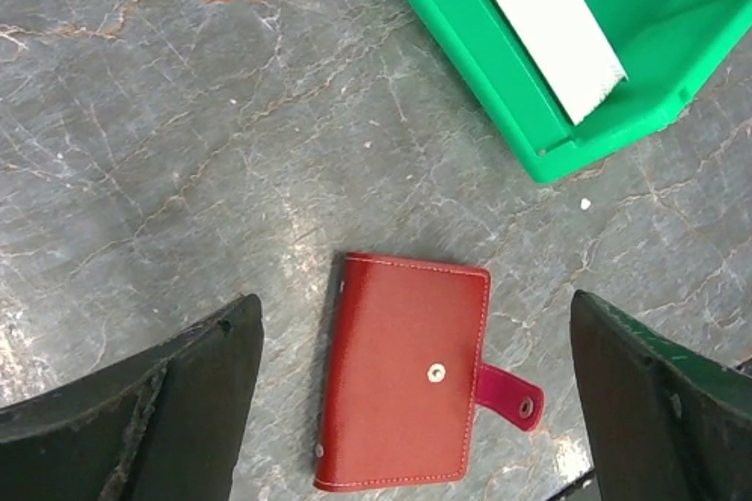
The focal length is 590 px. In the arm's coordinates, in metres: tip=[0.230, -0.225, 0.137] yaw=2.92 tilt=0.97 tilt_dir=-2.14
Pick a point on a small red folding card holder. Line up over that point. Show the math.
Small red folding card holder: pixel (408, 378)
Where the gripper would land: (288, 282)
Error right in the picture ~ 0.052 m
Error up in the picture ~ -0.045 m
Picture right, in the arm's axes = (cos(yaw), sin(yaw)) = (cos(2.92), sin(2.92)) = (-0.976, 0.220)
Picture up, in the arm's axes = (-sin(yaw), cos(yaw)) = (-0.220, -0.976)
Move = error right * picture right + error up * picture up = 0.052 * (-0.976, 0.220) + (-0.045) * (-0.220, -0.976) = (-0.041, 0.055) m
Target = tip + move = (0.230, -0.225) + (-0.041, 0.055) = (0.189, -0.170) m
Distance to move = sqrt((-0.041)**2 + 0.055**2) = 0.069 m
Lined up already (within 0.02 m)? 0.069 >= 0.02, so no
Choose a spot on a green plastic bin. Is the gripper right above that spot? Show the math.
Green plastic bin: pixel (671, 18)
Where the gripper would land: (288, 282)
Error right in the picture ~ 0.213 m
Error up in the picture ~ 0.146 m
Picture right, in the arm's axes = (cos(yaw), sin(yaw)) = (cos(2.92), sin(2.92)) = (-0.976, 0.220)
Picture up, in the arm's axes = (-sin(yaw), cos(yaw)) = (-0.220, -0.976)
Move = error right * picture right + error up * picture up = 0.213 * (-0.976, 0.220) + 0.146 * (-0.220, -0.976) = (-0.240, -0.096) m
Target = tip + move = (0.230, -0.225) + (-0.240, -0.096) = (-0.010, -0.321) m
Distance to move = sqrt((-0.240)**2 + (-0.096)**2) = 0.258 m
Lined up (within 0.02 m)? 0.258 >= 0.02, so no
